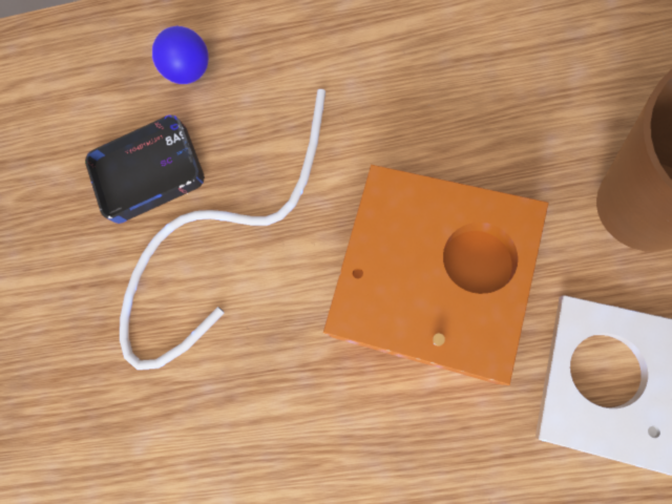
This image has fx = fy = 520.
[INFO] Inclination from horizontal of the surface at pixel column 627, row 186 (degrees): 83°
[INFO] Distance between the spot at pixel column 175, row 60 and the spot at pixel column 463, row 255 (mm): 238 mm
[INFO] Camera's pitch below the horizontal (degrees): 75°
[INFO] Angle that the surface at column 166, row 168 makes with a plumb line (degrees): 90°
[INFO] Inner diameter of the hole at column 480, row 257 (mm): 42 mm
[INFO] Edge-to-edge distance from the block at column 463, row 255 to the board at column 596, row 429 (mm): 25 mm
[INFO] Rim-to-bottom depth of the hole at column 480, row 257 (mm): 18 mm
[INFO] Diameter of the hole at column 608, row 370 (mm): 43 mm
